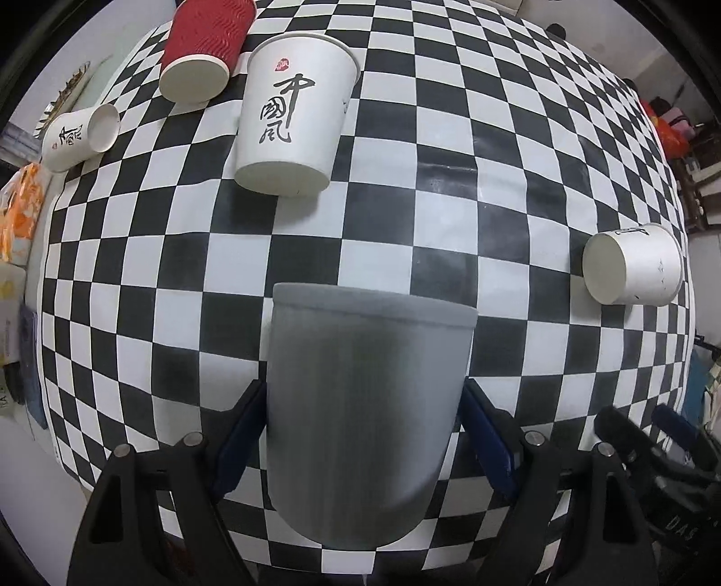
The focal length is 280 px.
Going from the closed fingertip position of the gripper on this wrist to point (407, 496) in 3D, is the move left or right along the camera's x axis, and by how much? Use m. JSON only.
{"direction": "right", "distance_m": 0.017}

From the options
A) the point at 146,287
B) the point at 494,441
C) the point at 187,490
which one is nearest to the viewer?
the point at 187,490

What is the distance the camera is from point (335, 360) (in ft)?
0.25

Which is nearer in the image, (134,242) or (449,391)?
(449,391)

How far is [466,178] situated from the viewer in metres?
0.17

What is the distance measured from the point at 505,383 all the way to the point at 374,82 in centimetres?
25.4

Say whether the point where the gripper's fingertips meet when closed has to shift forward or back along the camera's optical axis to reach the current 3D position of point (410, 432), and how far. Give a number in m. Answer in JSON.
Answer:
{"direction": "back", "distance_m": 0.051}

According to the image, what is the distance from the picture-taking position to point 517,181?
17.5 centimetres

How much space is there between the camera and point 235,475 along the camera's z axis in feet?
0.23

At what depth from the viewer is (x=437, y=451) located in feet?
0.29

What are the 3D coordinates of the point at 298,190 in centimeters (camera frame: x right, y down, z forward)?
(-3.8, -6.8, 15.0)

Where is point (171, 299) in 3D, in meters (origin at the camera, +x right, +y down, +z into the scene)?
(-0.134, -0.004, 0.162)

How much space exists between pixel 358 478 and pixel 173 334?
16.0 centimetres

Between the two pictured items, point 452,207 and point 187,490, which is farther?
point 452,207

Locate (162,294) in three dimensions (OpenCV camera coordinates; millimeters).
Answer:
(-143, -8, 162)

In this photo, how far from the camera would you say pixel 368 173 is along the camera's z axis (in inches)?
6.71

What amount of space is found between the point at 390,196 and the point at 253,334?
0.409 feet

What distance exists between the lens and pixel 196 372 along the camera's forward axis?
16.1 centimetres

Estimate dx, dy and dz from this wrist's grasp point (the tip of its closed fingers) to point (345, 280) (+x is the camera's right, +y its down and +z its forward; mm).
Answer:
(-10, -50, 37)

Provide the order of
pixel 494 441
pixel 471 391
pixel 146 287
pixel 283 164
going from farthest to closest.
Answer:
pixel 146 287 → pixel 283 164 → pixel 471 391 → pixel 494 441

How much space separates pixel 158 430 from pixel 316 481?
0.554 feet

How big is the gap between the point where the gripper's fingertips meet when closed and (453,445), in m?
0.10

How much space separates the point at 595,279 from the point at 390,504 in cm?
21.0

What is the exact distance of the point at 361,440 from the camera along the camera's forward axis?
0.08m

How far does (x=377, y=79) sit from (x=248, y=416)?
0.25 meters

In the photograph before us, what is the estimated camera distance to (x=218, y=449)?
2.59 inches
